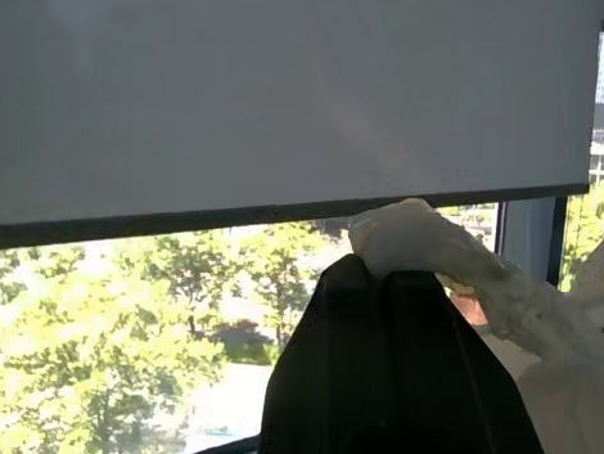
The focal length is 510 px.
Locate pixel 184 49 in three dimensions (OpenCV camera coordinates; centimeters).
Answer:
(-13.1, -19.7, 56.8)

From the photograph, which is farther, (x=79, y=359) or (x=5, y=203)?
(x=79, y=359)

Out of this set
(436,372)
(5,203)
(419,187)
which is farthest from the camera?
(419,187)

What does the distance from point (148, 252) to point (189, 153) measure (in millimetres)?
258

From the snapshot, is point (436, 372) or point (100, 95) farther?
point (100, 95)

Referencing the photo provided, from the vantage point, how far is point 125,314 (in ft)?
2.71

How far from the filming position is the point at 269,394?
69mm

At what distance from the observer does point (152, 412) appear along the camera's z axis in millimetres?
878

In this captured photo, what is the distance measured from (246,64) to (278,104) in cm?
6.3

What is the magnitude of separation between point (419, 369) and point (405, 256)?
2.6 centimetres

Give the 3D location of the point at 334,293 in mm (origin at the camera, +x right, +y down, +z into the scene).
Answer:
(5, 10, 78)

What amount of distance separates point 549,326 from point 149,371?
85.5cm

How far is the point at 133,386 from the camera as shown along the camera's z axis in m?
0.86

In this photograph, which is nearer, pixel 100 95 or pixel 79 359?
pixel 100 95

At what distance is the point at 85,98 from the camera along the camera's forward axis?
53.4 centimetres

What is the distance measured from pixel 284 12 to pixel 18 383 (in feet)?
2.17

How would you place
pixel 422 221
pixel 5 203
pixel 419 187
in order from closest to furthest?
1. pixel 422 221
2. pixel 5 203
3. pixel 419 187

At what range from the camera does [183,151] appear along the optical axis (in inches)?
23.84

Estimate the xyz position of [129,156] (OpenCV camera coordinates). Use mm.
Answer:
(-192, -79, 571)

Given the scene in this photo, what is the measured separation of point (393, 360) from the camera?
68mm

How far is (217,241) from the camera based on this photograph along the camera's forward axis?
0.85 meters

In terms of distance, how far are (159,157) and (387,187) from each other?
1.102 ft

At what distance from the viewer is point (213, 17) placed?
57.4cm
